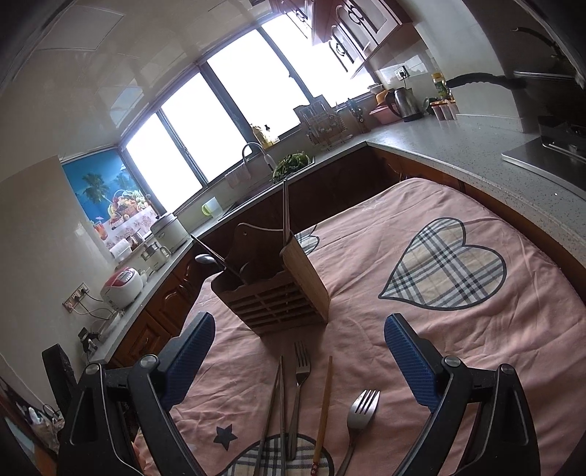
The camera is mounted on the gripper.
what depth is the spot at pixel [452, 311] at
(Unit: metres) A rough figure will do.
0.2
Tell me the distance from the viewpoint to the spot at pixel [164, 108]. (Unit: metres) A rough figure will do.
1.7
Camera-to-spot at pixel [366, 155] range? (Unit: metres) A rough figure will do.
1.2
Along the viewing direction, how far away is the spot at pixel [188, 180]? (Unit: metres) A rough figure will do.
2.1
depth from camera for the spot at pixel [346, 251]
(Unit: metres) A rough figure will do.
0.5
How far is it from the spot at pixel [366, 155] over to the spot at pixel [188, 180]? (Unit: metres) A rough figure will do.
1.8
What depth would a depth sensor at the camera report for the spot at pixel [174, 144]? (Unit: metres) A rough figure will do.
1.9
